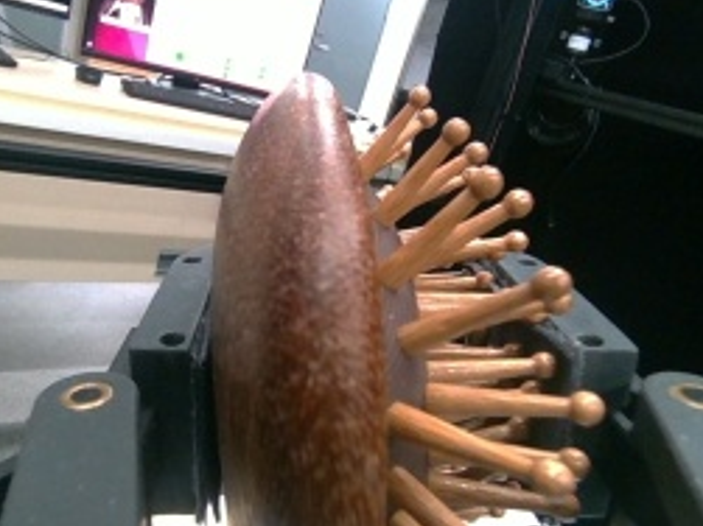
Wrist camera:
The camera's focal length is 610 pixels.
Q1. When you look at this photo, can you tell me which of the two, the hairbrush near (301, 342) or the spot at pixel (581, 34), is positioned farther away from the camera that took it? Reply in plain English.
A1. My answer is the spot at pixel (581, 34).

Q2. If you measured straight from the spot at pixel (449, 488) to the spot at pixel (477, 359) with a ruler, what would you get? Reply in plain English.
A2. It comes to 1.9 cm.

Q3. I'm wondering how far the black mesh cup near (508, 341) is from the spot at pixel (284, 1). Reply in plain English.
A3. I don't see a black mesh cup.

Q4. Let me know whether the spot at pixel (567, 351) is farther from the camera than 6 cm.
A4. Yes.

